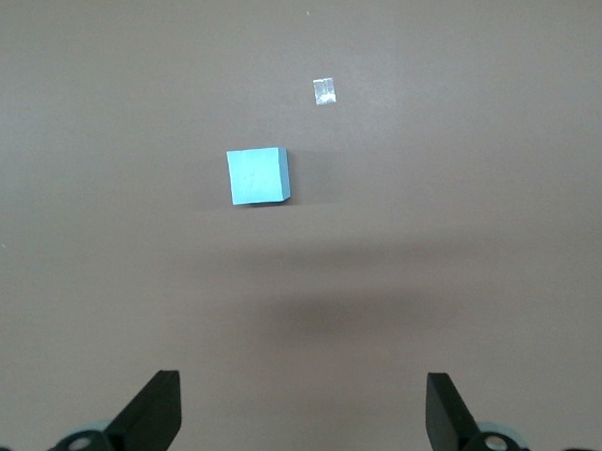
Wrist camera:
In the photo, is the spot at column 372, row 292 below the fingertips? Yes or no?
No.
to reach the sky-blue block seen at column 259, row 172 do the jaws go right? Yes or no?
no
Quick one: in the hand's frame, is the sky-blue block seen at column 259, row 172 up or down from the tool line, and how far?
Up by 92 mm.
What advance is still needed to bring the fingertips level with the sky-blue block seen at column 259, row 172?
Roughly 314 mm.
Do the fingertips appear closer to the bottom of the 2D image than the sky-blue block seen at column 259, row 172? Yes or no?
Yes.
